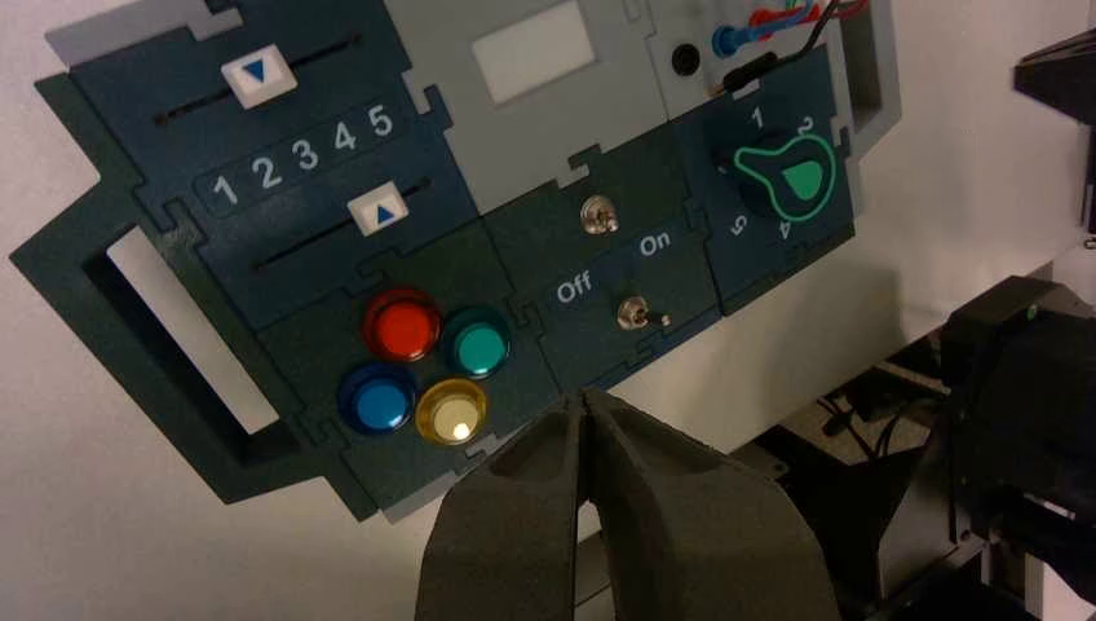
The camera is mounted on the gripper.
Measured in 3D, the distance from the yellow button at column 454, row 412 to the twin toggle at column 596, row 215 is 4 in.
